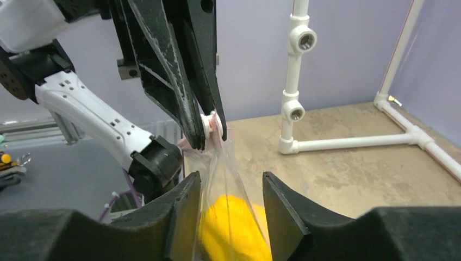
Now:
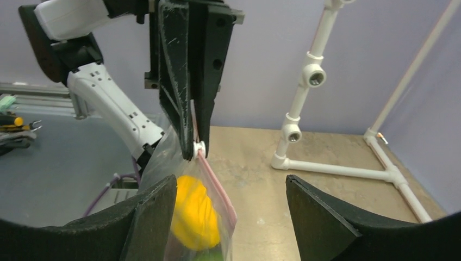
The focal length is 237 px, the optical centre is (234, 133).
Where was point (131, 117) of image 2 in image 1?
[113, 124]
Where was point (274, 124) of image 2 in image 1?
[275, 109]
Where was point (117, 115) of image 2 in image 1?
[96, 123]
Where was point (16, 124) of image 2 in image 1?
[4, 161]
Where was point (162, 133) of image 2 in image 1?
[151, 137]
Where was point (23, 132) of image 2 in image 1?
[12, 168]
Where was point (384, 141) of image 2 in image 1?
[398, 104]
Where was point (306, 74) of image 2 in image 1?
[294, 39]
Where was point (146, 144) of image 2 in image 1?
[134, 152]
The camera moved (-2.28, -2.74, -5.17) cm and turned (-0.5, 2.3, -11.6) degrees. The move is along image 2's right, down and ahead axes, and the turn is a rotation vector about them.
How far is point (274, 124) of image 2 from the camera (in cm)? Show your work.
Match in image 1: (275, 109)
Lens distortion: small
With the camera's turn undone = (275, 109) rotated by (0.5, -2.3, 11.6) degrees = (270, 115)
Shift in y = 115 - 124 = -9 px, too small to triangulate
Estimated depth ≈ 82.4 cm
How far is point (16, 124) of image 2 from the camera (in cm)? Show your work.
Match in image 1: (4, 161)
Lens distortion: small
With the camera's turn undone = (4, 161) rotated by (0.5, -2.3, 11.6) degrees = (-16, 110)
Shift in x = -16 - 16 = -32 px
Pixels from centre = -16 - 234 = -250 px
Depth = (focal length * move right - pixels from centre * move ahead) / shift = (237 * (-2.28) - (-250) * (-5.17)) / (-32) = (-540.36 - 1292.5) / (-32) = -1832.86 / (-32) = 57.3 cm
